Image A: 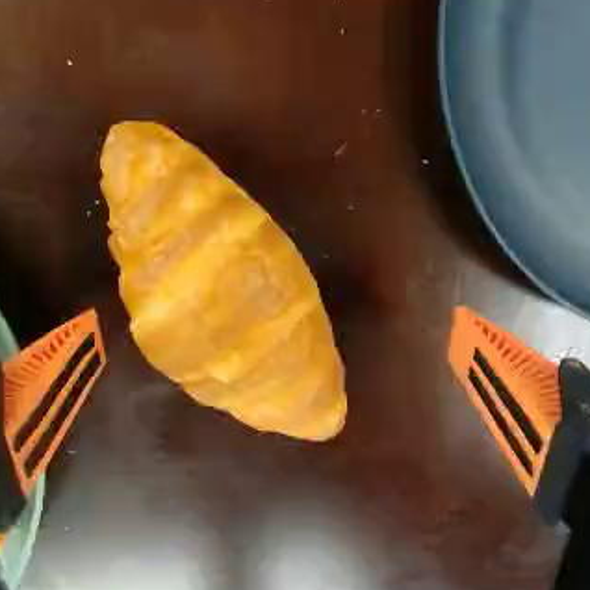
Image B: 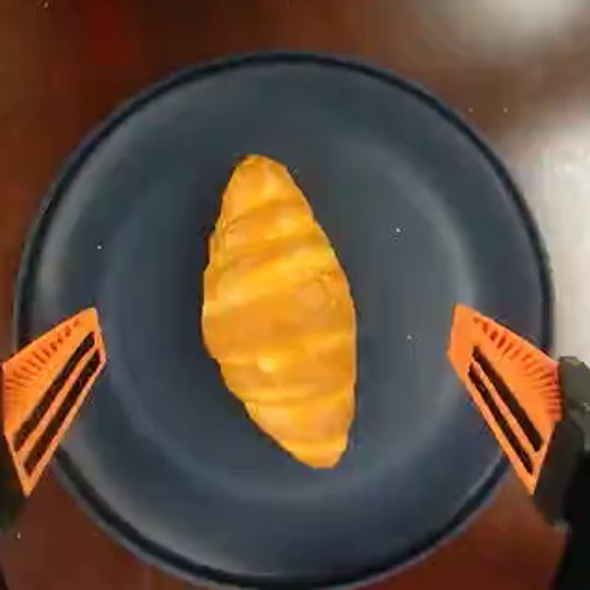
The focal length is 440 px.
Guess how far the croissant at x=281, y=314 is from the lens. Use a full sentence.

The camera sees the croissant at x=281, y=314 at a depth of 18.0 centimeters.

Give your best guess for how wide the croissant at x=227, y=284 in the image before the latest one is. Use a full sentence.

The width of the croissant at x=227, y=284 in the image before the latest one is 6.4 centimeters.

